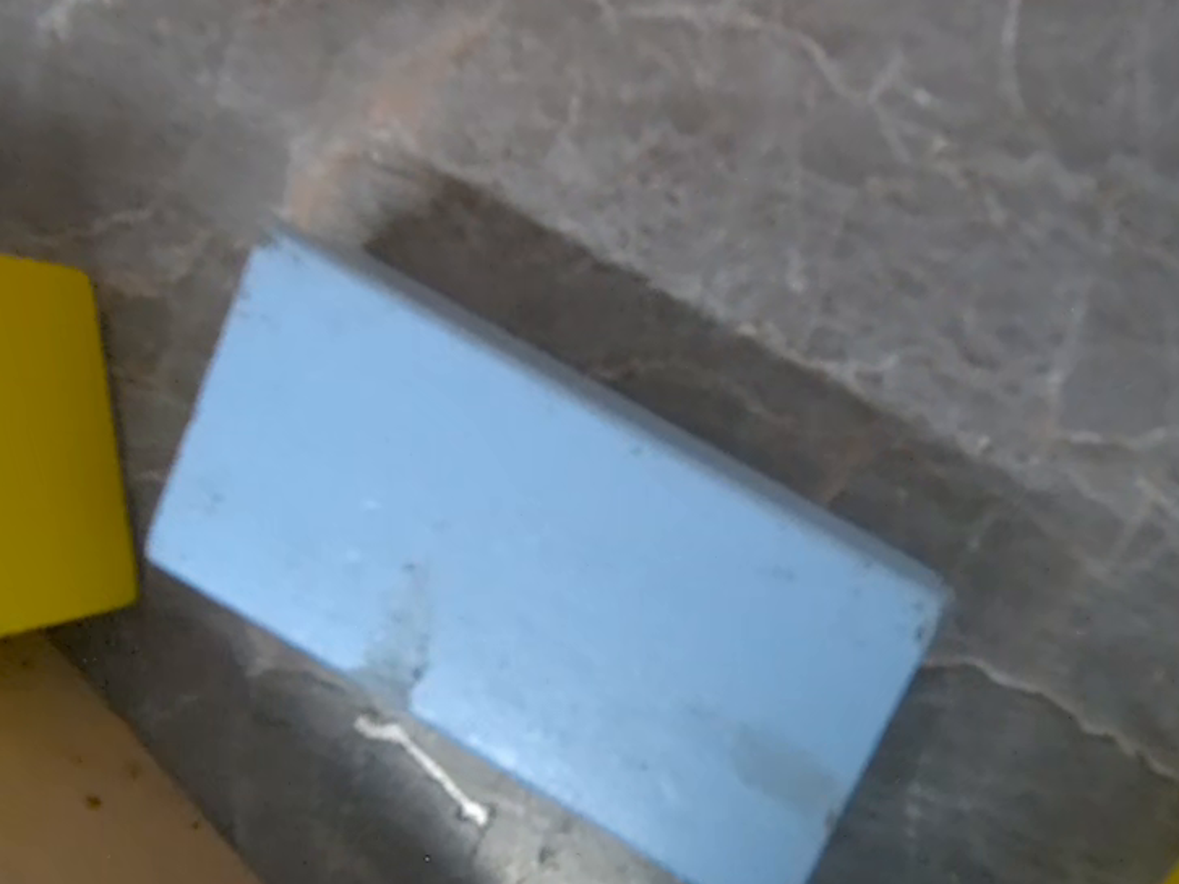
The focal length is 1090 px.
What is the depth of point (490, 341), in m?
0.085
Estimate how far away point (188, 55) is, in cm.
10.0
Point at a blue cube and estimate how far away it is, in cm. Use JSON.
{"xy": [424, 503], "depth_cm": 8.6}
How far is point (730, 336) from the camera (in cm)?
9.6
